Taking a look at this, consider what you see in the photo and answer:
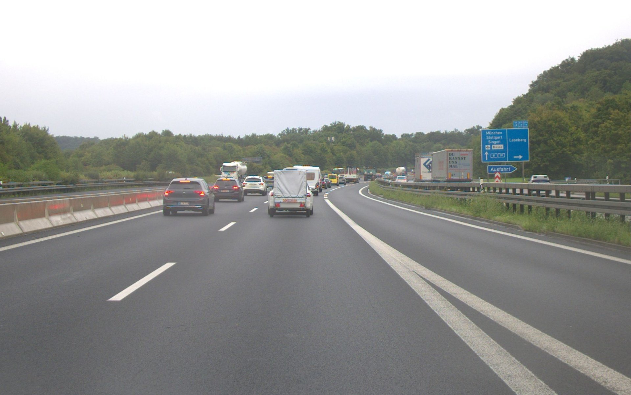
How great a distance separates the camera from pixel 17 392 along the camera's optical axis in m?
7.94

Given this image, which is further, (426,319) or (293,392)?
(426,319)

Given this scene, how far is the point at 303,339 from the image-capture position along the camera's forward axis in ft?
34.8

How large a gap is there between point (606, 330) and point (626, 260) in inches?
403

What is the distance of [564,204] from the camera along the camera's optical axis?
34.1 metres

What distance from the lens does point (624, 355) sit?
9.79 metres

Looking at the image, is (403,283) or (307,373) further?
(403,283)

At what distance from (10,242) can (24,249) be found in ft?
7.75

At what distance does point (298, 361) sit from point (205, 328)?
211cm

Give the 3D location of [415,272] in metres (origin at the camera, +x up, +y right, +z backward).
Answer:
(-1.26, 1.64, -18.10)

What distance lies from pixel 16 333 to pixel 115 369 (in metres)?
2.42

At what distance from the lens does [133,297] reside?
14.1 metres

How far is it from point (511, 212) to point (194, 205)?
38.7 feet

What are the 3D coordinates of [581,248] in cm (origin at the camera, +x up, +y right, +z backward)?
(-119, 586, -2457)

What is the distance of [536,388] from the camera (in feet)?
26.9

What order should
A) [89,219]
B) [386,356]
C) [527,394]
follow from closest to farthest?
[527,394] → [386,356] → [89,219]

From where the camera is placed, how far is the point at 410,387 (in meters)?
8.18

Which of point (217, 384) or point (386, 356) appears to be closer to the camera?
point (217, 384)

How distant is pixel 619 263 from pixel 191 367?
43.0ft

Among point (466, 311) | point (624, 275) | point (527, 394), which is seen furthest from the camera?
point (624, 275)

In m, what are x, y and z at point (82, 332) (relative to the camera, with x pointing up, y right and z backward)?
(-1.35, -2.26, -11.02)

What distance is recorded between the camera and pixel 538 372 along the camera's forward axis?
8.93 metres

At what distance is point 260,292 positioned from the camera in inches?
586
